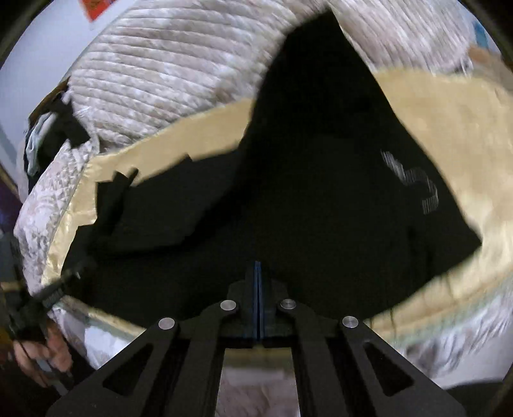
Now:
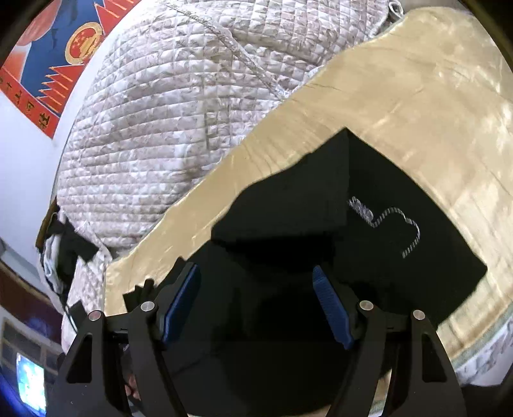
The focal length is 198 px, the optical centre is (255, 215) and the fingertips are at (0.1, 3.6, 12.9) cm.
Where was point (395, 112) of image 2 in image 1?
[435, 128]
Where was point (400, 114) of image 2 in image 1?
[438, 132]
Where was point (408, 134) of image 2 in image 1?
[439, 144]
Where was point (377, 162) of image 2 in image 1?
[407, 139]
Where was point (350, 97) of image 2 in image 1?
[400, 100]
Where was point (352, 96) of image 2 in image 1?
[403, 100]
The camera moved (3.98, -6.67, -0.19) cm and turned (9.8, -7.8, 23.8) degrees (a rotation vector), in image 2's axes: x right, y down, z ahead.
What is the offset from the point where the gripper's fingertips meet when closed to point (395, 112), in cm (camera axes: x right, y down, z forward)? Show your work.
Same point in image 1: (435, 128)
Lens distortion: too large to triangulate
Depth: about 15.7 cm
Right of the camera: about 15.8 cm
Down from the camera: about -11.5 cm
From the fingertips = (right, down, depth) - fingertips = (15.8, -11.5, 15.7) - (0.1, 3.6, 12.9) = (15.7, -15.1, 2.8) cm
Is that point where the fingertips would close? no
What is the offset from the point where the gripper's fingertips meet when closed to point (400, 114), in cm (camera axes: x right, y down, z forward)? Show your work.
Same point in image 1: (438, 132)
Lens distortion: too large to triangulate
Depth: about 15.1 cm
Right of the camera: about 16.0 cm
Down from the camera: about -11.0 cm
From the fingertips = (right, down, depth) - fingertips = (16.0, -11.0, 15.1) - (0.1, 3.6, 12.9) = (15.9, -14.6, 2.2) cm
Is that point where the fingertips would close? no
